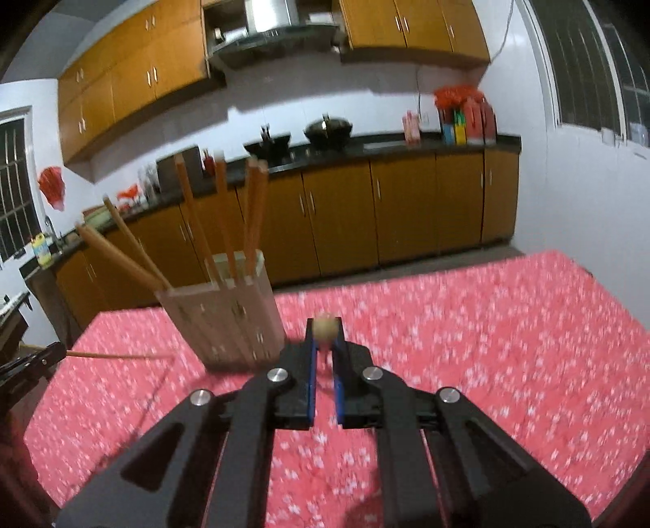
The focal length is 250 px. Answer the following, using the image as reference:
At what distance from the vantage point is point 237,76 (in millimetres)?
1386

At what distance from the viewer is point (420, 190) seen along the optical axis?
135.0 centimetres

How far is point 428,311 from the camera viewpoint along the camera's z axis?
350mm

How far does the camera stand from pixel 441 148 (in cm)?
123.5

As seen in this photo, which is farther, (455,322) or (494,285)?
(494,285)

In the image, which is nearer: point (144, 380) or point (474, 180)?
point (144, 380)

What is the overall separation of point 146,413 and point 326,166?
1283 mm

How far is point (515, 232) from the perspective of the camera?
1.513 m

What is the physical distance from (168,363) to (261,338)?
195 mm

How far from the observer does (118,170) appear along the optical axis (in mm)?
1568

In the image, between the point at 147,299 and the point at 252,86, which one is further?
the point at 147,299

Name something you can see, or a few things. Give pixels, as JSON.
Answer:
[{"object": "steel range hood", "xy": [276, 29]}]

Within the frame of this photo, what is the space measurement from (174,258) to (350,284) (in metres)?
1.152

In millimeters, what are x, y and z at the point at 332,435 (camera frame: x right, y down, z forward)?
(9, 172, 210)

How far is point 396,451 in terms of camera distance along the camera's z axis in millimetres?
47

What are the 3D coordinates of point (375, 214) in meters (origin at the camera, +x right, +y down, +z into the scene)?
(0.298, -0.293, 1.407)

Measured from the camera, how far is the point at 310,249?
4.860 ft

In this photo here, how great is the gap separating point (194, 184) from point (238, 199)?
1.831 feet
